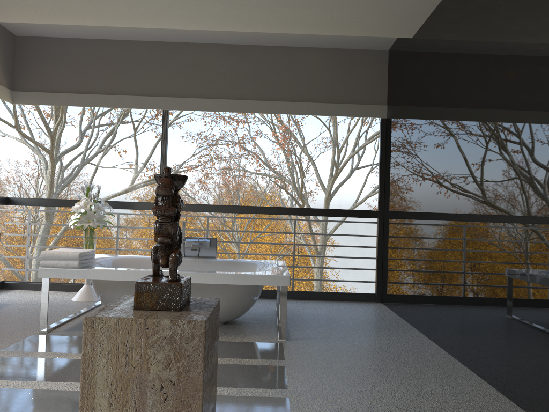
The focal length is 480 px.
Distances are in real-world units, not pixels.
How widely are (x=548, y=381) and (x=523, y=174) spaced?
1039mm

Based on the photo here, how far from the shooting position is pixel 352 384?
9.02 feet

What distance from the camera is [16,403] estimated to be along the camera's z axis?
2320mm

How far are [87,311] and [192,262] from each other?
1.08 meters

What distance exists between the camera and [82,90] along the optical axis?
5.63 metres

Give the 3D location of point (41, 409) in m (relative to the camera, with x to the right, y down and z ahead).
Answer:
(-1.11, 0.99, 2.26)

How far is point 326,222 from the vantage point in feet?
61.0

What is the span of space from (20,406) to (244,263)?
272 cm

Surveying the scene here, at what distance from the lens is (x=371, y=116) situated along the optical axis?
5.64 metres

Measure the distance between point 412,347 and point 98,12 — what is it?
3.99 m

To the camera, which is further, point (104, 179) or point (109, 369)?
point (104, 179)

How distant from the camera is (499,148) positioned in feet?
9.24

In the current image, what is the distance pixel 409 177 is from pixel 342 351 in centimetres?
195

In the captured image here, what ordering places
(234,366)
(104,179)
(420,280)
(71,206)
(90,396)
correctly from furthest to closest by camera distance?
(104,179) → (71,206) → (420,280) → (234,366) → (90,396)

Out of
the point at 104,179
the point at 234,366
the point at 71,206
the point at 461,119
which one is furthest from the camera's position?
the point at 104,179

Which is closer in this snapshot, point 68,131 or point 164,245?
point 164,245

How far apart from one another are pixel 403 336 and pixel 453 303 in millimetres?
691

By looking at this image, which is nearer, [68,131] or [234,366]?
[234,366]

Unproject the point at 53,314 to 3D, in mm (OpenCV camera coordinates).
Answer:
(-2017, 1031, 4347)

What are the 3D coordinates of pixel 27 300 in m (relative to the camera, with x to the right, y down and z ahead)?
(-2.58, 1.03, 4.97)

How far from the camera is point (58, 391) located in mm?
2492

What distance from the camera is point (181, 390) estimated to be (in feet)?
3.67

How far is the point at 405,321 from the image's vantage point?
457cm
